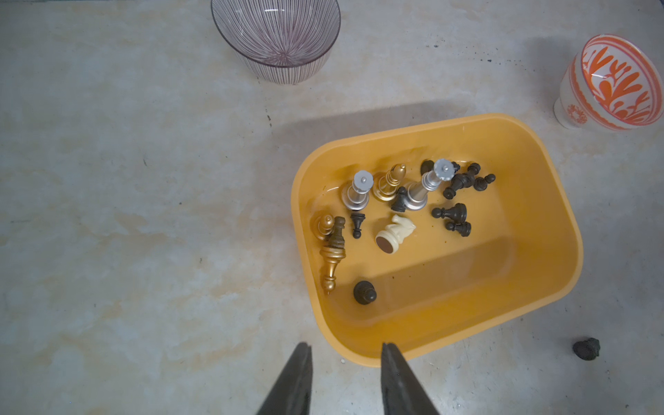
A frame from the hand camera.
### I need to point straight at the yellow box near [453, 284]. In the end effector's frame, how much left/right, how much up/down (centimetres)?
12.0 centimeters to the right / 8.0 centimeters down

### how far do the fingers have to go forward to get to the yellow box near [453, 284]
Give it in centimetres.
Around 12.4 centimeters

